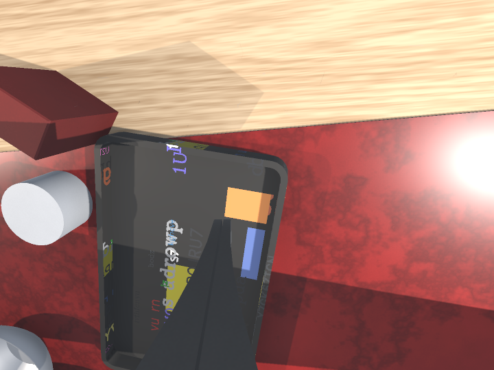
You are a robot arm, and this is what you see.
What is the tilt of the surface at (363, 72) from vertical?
approx. 90°
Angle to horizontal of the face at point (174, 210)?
approx. 0°
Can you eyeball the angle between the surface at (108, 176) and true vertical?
approx. 2°
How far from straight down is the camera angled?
approx. 19°
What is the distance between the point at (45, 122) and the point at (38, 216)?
approx. 8.7 centimetres
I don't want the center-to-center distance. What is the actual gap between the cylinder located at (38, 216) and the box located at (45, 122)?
approx. 3.8 centimetres
